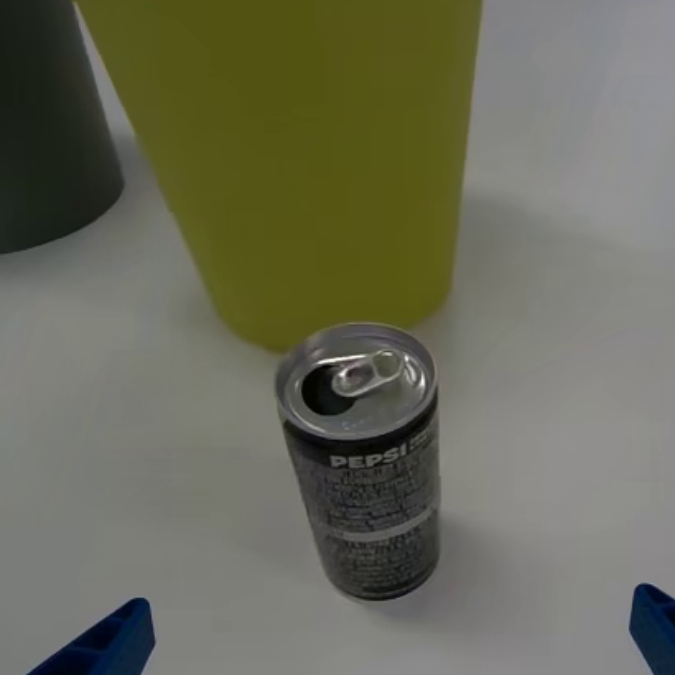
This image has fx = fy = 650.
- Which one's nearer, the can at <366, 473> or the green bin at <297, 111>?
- The can, by the look of it.
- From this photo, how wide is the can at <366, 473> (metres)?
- Probably around 0.049 m.
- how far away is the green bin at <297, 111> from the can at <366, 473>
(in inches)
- It comes to 6.2 in.
